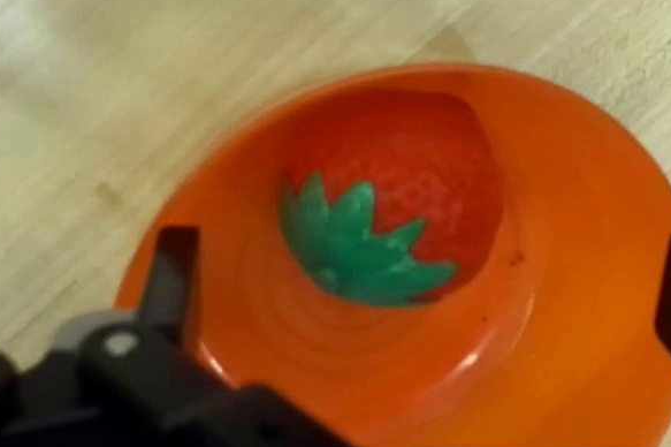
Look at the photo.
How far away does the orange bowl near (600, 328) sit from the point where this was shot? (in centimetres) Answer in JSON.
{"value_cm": 20.0}
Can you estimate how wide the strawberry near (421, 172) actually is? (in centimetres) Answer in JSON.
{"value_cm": 4.9}
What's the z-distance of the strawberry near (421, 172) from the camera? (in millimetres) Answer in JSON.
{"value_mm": 177}
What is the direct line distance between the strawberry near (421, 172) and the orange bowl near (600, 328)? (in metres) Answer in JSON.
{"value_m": 0.063}
